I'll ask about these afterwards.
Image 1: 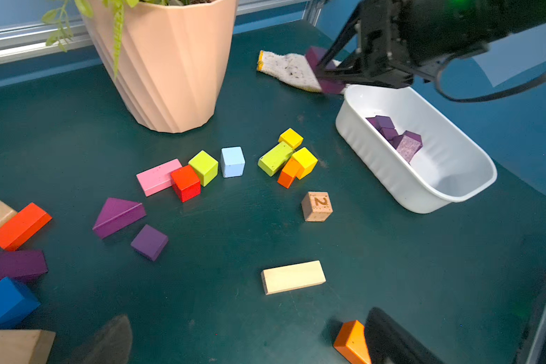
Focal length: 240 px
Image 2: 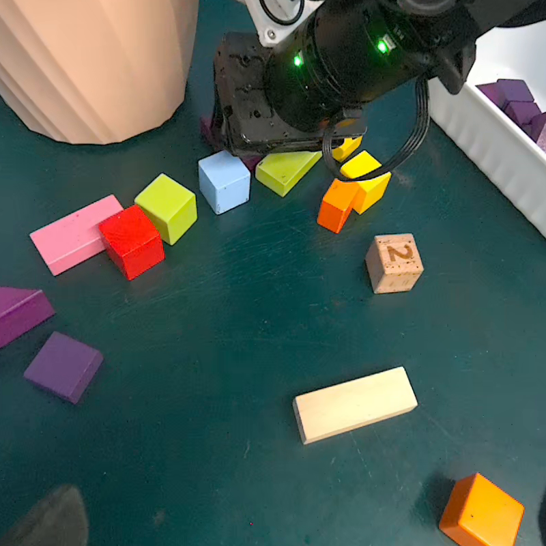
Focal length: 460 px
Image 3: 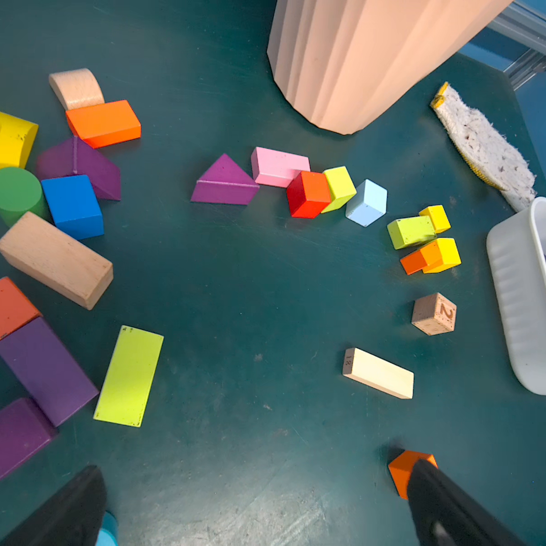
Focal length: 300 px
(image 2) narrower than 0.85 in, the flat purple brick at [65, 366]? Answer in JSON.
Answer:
{"estimate": false}
